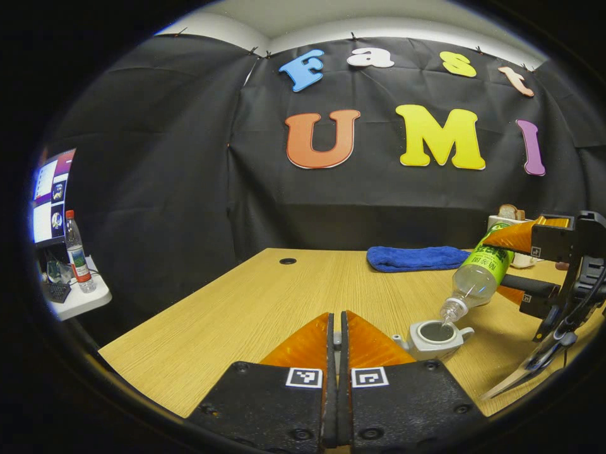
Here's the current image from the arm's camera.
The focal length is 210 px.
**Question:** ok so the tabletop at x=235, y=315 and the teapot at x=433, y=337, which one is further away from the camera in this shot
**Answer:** In terms of distance to the camera, between the tabletop at x=235, y=315 and the teapot at x=433, y=337 the larger belongs to the tabletop.

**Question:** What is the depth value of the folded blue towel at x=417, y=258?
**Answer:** The range from the camera to the folded blue towel at x=417, y=258 is 0.490 m.

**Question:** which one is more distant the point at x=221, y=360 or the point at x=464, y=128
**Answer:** Of the pair the point at x=221, y=360 and the point at x=464, y=128, the one farther out is the point at x=464, y=128.

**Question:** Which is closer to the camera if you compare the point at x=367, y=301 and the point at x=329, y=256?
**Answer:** Of the point at x=367, y=301 and the point at x=329, y=256, nearest the camera position is the point at x=367, y=301.

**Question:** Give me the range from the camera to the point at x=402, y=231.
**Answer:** The depth of the point at x=402, y=231 is 0.624 m.

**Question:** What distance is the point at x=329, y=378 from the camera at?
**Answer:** From the lens, the point at x=329, y=378 is about 0.064 m away.

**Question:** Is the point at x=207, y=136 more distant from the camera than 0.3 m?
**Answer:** yes

